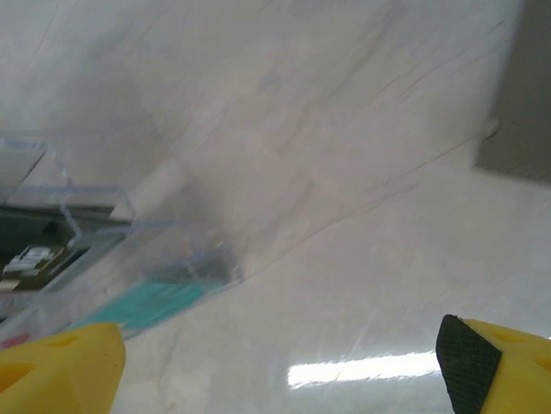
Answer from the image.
### What's the distance to the spot at column 447, row 222 from the camera position? Roughly is fine. Spell it out.
Fifteen centimetres.

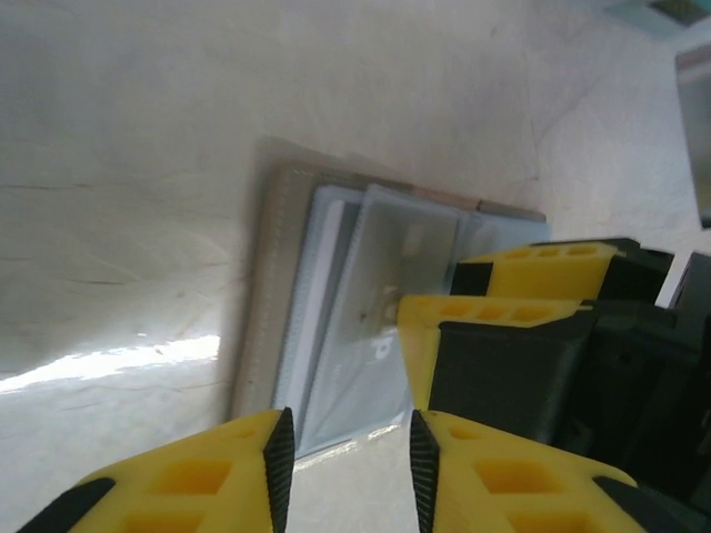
### What's the distance to the spot at column 216, row 481 from the camera position? Roughly is fine. Spell it out.
Seven centimetres.

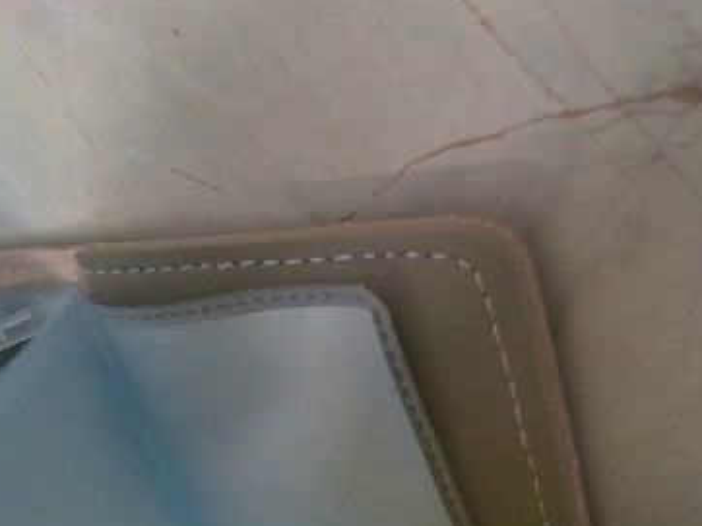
### What's the distance to the spot at column 208, row 222 from the camera position? Roughly is fine. Spell it out.
Nine centimetres.

